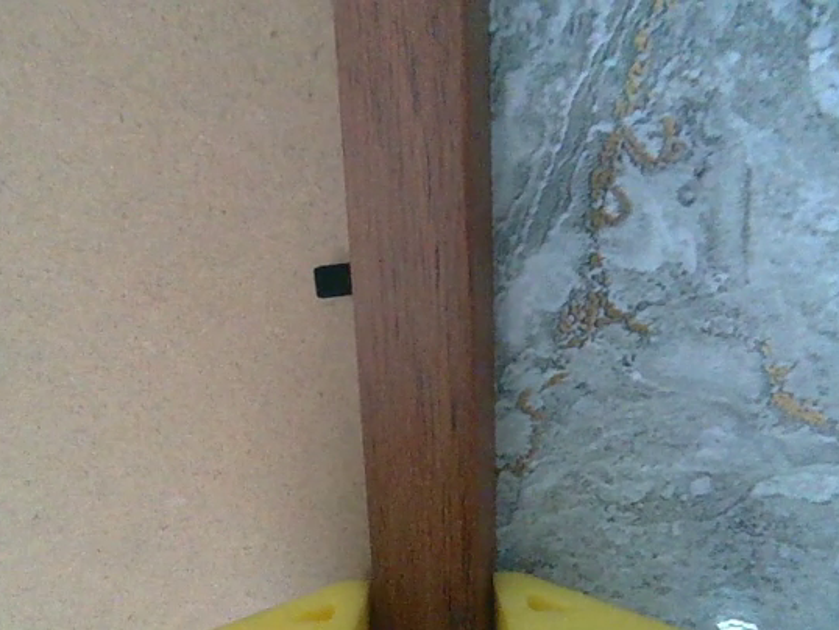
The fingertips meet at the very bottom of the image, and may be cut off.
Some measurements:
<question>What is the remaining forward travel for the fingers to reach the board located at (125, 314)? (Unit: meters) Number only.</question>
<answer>0.024</answer>
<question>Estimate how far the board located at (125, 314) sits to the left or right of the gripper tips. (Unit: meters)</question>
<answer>left 0.050</answer>
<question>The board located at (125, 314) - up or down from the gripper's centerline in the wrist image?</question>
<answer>up</answer>
